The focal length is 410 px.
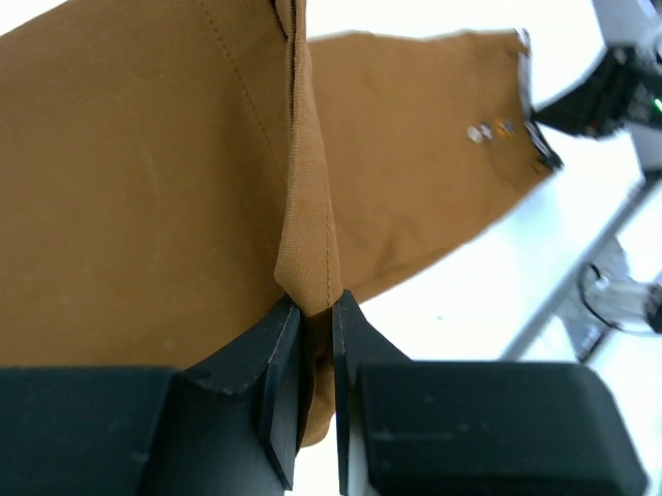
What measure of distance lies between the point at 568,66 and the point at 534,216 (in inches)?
9.32

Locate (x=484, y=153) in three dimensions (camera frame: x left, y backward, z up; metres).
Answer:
(-0.184, -0.478, 0.118)

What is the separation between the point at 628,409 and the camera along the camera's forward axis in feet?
2.30

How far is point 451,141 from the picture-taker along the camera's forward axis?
451mm

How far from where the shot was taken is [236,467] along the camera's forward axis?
6.1cm

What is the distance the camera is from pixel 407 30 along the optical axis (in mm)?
438

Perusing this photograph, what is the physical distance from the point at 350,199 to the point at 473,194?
0.553ft

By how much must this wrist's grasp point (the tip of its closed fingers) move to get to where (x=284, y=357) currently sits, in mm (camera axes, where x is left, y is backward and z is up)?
(4, 62, -7)

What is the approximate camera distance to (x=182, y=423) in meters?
0.04

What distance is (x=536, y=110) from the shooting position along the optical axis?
49.7 centimetres

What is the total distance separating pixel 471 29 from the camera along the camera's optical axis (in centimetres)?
48.3

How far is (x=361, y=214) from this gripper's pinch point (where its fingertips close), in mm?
246

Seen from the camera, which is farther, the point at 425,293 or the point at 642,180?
the point at 642,180

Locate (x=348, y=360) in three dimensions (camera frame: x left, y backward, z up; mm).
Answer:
(-3, -81, -22)

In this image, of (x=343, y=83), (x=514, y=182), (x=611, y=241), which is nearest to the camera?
(x=343, y=83)

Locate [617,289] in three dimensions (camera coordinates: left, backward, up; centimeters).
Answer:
(-43.4, -60.0, -5.7)

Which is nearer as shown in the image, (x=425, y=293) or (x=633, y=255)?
(x=425, y=293)

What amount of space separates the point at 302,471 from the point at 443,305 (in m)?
0.24

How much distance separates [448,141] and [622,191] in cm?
43.7

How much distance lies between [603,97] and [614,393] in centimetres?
51.6

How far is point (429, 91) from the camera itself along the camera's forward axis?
0.44m

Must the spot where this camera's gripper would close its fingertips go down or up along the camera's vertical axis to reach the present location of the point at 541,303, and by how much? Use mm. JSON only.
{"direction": "down", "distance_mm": 57}

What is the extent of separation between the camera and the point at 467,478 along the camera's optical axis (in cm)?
2.8

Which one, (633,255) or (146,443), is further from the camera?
(633,255)

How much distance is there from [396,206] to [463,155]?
0.12 meters

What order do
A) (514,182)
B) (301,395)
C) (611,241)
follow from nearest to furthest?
(301,395) → (514,182) → (611,241)

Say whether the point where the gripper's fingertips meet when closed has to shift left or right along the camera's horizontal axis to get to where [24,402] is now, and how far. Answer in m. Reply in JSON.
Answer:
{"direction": "left", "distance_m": 0.019}
